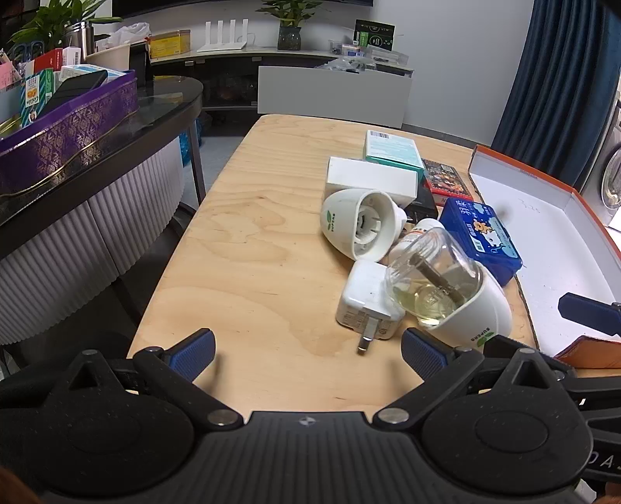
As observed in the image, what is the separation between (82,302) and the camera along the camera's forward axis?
330mm

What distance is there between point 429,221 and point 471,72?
64.84 inches

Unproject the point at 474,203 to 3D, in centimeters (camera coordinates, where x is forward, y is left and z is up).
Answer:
(26.0, -17.0, 6.4)

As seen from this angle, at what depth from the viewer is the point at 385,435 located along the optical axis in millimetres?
53

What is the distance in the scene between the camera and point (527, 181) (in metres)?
0.365

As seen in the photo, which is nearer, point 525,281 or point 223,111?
point 525,281

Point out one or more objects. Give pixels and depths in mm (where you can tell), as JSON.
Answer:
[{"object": "purple tin", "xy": [66, 128]}, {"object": "clear liquid bottle", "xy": [450, 294]}, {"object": "open orange-rimmed box", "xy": [543, 232], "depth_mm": 308}, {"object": "wooden table", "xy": [252, 271], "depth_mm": 219}, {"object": "blue plastic case", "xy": [481, 240], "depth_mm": 221}, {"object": "teal box", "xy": [392, 149], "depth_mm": 336}]

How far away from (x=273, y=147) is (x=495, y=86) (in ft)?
5.490

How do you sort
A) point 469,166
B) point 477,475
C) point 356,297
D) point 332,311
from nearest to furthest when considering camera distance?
point 477,475
point 356,297
point 332,311
point 469,166

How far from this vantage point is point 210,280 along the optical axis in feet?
0.689

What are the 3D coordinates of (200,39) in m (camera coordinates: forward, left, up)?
(1.084, 0.568, 1.175)

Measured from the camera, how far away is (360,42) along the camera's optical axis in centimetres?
110.6

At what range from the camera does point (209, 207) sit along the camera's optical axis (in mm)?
270

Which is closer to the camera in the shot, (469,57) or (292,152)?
(292,152)

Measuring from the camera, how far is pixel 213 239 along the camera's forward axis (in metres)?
0.240

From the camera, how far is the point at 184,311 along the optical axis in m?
0.189

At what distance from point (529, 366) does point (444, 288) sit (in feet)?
0.258

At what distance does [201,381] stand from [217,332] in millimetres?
36
